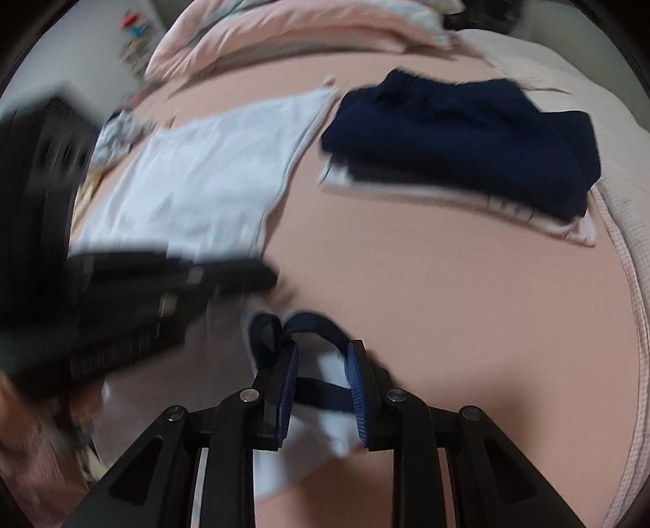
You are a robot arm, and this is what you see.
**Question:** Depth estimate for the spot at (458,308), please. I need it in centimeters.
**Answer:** 12.8 cm.

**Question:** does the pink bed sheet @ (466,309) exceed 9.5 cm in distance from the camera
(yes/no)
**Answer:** Yes.

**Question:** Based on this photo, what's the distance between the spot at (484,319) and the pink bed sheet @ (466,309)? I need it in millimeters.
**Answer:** 12 mm.

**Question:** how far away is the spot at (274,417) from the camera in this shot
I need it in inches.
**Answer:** 2.8 in.

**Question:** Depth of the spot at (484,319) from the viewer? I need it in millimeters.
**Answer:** 122 mm.

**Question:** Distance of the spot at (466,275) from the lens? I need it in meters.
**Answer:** 0.135 m.

